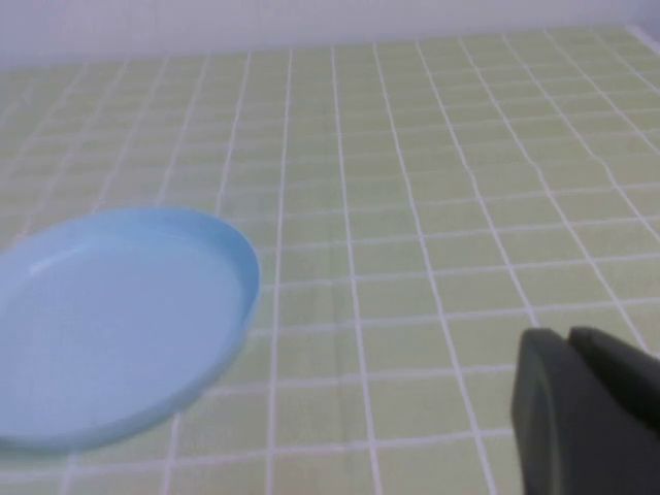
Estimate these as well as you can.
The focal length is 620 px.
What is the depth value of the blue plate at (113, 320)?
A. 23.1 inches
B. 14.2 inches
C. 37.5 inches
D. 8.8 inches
B
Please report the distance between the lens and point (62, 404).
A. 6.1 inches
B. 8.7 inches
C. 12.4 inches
C
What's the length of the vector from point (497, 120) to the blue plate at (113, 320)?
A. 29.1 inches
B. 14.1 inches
B
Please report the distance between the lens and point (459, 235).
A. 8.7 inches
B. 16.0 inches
B
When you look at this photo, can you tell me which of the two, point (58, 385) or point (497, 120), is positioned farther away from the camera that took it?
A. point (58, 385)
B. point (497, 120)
B
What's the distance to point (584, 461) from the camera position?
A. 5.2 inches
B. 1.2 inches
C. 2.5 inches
C
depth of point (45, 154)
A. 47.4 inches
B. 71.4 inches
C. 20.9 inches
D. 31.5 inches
C
